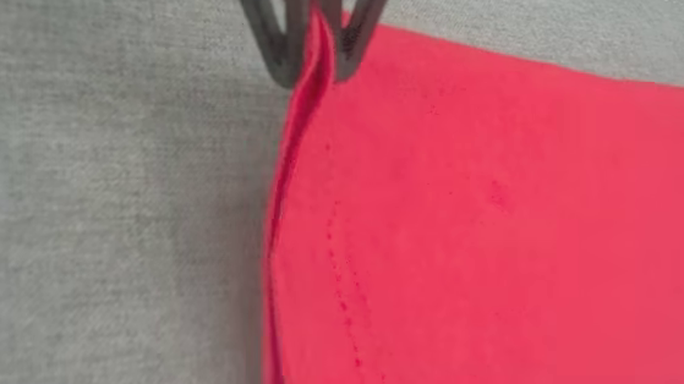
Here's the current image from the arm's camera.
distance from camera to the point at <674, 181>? 6.3 inches
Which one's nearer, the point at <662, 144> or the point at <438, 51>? The point at <438, 51>
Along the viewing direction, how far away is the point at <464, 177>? 4.8 inches
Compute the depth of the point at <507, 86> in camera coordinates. 5.4 inches
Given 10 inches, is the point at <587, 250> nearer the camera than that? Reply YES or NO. YES
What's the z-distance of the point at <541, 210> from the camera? 5.2 inches
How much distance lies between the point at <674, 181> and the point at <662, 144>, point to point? 0.4 inches
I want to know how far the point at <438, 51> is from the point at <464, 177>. 1.1 inches
